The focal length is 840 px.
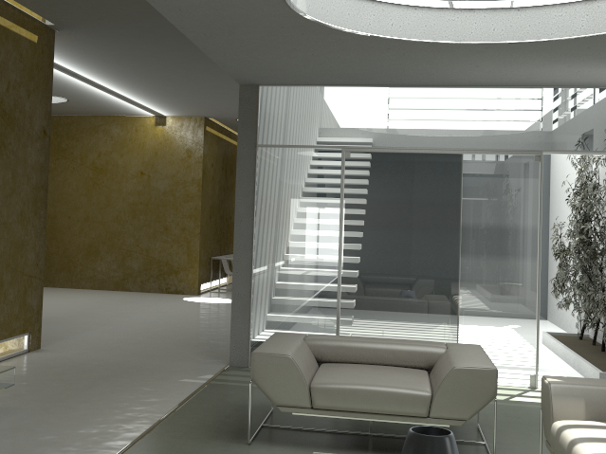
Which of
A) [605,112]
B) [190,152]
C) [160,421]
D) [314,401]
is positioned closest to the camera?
[314,401]

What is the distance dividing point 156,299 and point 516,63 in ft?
29.7

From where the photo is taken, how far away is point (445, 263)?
7.80 m

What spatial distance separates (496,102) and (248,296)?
9.54 ft

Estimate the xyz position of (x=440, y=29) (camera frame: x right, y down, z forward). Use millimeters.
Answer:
(966, -1392, 5963)

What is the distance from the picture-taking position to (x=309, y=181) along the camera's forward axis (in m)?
7.98

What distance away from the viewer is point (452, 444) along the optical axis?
11.9 feet

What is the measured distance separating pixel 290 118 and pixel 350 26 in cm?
239

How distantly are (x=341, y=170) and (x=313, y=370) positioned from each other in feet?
8.85

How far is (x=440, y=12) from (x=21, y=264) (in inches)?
181

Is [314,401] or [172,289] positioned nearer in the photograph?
[314,401]

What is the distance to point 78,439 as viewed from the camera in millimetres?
5155

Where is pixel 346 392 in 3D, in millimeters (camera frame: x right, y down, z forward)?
(258, 999, 5168)

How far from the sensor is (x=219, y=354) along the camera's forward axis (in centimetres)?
868

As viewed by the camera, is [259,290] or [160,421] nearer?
[160,421]

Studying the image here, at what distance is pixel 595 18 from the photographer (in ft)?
18.6

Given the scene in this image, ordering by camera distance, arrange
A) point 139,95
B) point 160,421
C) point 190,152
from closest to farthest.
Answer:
point 160,421, point 139,95, point 190,152

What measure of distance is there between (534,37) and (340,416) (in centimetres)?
289

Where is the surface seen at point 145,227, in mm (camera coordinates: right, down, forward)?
(-2929, 20, 15491)

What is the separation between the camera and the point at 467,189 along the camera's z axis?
778 centimetres

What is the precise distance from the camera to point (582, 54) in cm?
633

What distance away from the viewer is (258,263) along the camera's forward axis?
26.3 feet

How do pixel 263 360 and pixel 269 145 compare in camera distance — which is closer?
pixel 263 360
